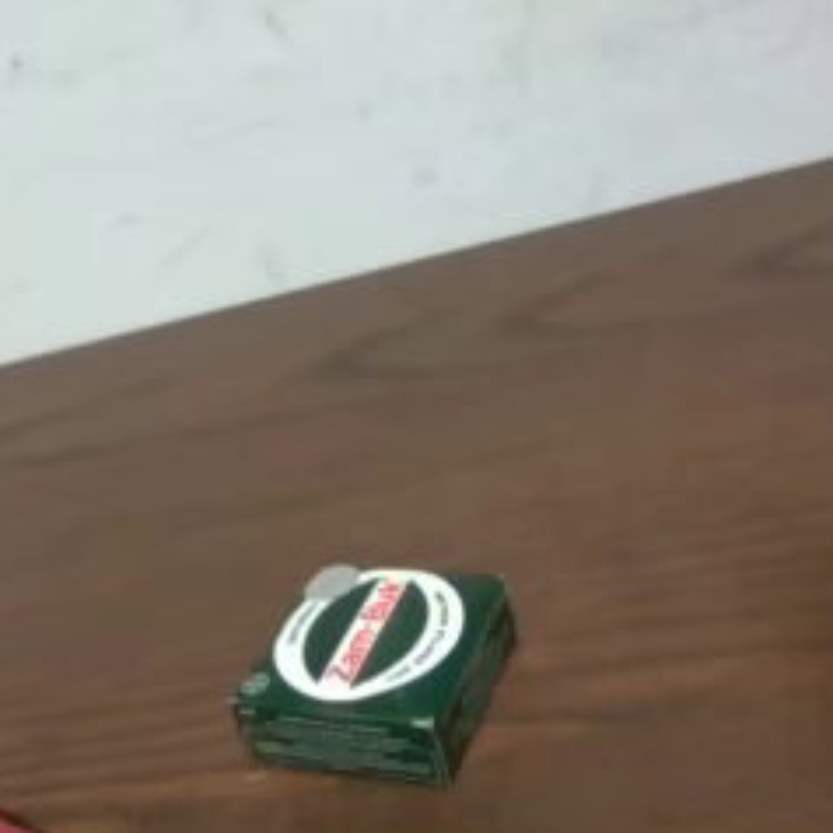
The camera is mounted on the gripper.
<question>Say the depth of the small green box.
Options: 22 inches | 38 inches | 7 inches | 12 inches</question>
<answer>12 inches</answer>
